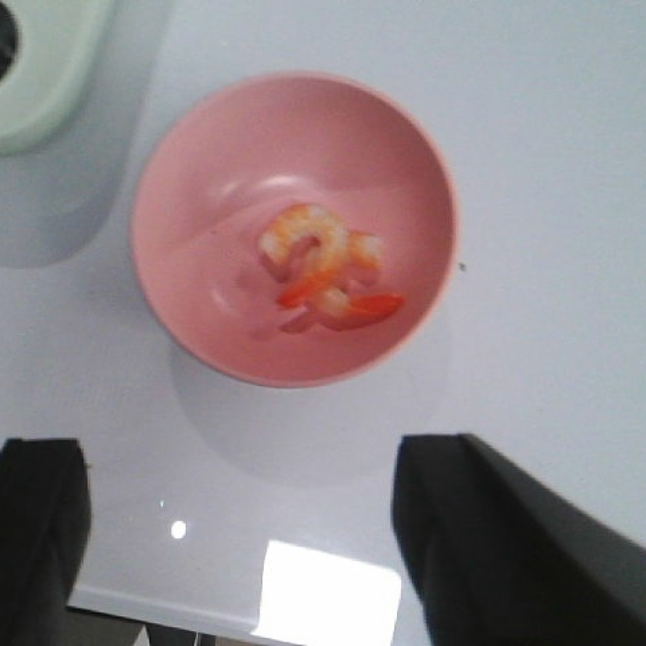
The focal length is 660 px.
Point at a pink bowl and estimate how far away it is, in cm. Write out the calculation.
Pixel: (273, 141)
Endpoints: (180, 343), (407, 117)
Apparent size = √((407 - 180)² + (343 - 117)²) = 320 px
Physical size ≈ 13.6 cm
Depth = focal length × physical size / apparent size = 660 × 13.6 / 320 = 28.1 cm
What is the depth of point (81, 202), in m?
0.339
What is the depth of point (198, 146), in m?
0.294
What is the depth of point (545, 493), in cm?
9.0
